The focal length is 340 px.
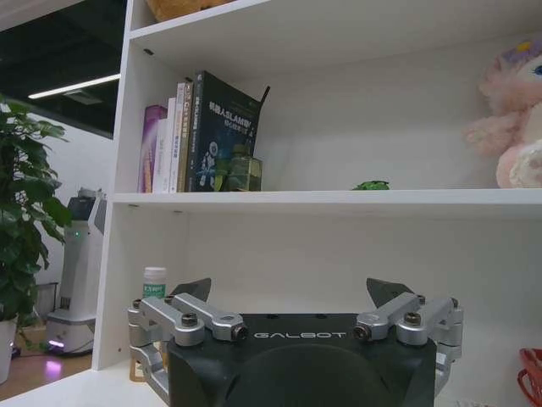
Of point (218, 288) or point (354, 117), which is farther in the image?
point (218, 288)

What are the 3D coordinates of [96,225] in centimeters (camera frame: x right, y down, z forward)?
(-143.8, 16.2, 276.1)

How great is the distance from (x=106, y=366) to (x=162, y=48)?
67.2 cm

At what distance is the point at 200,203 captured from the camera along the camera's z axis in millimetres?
606

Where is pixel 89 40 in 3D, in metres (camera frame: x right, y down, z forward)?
(-2.835, -2.604, 5.209)

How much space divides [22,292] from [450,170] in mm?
2466

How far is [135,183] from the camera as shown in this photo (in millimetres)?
721

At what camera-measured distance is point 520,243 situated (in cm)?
57.0

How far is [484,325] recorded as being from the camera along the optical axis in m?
0.580

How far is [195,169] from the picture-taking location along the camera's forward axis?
65.4cm

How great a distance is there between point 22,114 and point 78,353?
1.808 m

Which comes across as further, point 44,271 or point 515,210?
point 44,271

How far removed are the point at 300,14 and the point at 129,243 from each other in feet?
1.834

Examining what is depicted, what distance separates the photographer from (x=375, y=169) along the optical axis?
68.9 cm

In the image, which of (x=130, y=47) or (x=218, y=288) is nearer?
(x=130, y=47)

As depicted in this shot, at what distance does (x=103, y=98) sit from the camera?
254.91 inches

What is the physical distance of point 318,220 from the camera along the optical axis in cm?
72.7
